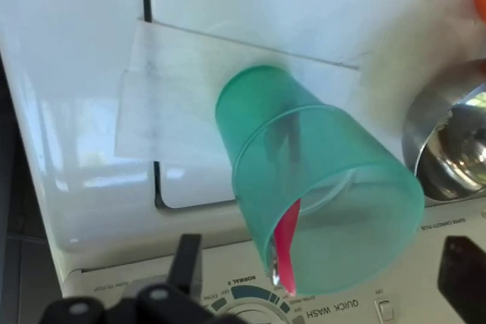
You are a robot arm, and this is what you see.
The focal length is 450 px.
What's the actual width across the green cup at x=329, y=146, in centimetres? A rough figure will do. 8 centimetres
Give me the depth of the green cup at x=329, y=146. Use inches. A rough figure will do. 8 inches
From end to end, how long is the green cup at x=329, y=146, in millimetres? 152 millimetres
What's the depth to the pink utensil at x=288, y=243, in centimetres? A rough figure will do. 22 centimetres
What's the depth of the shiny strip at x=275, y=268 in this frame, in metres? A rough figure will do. 0.21 metres
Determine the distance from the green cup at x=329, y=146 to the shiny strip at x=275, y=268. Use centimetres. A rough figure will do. 6 centimetres
